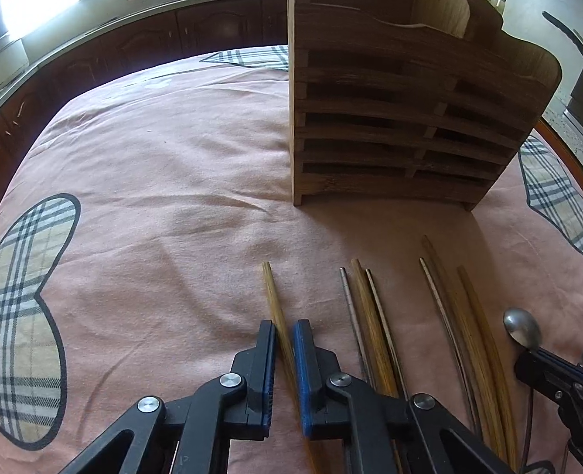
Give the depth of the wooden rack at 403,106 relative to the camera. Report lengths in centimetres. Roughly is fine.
Somewhere near 12cm.
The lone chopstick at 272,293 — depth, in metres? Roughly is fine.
Estimated at 0.15m.
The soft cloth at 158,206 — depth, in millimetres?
Around 182mm.
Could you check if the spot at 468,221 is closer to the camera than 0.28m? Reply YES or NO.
YES
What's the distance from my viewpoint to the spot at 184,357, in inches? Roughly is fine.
The depth is 5in.
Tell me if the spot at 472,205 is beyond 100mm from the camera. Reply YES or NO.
YES
